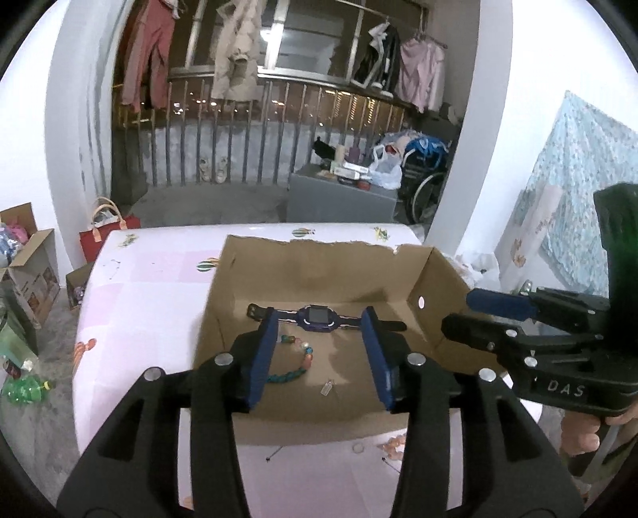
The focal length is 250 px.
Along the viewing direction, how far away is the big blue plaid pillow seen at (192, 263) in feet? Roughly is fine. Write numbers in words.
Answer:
Can't see any big blue plaid pillow.
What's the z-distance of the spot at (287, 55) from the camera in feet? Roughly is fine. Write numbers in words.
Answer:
Six feet.
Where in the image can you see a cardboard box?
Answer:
(439, 275)
